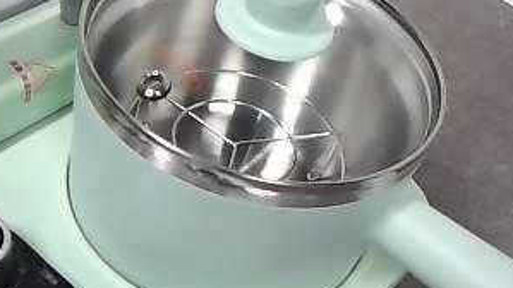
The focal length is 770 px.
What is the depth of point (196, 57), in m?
0.379
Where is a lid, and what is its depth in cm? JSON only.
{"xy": [227, 110], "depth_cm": 39.1}
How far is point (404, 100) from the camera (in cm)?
34.4
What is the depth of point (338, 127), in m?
0.371
